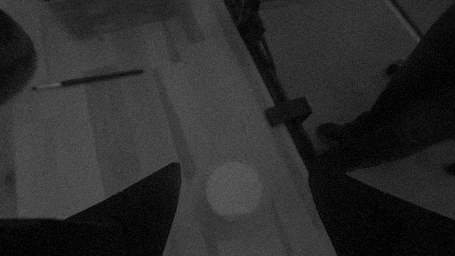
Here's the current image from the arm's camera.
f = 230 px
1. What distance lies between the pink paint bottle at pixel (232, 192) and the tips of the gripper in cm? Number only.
1.3
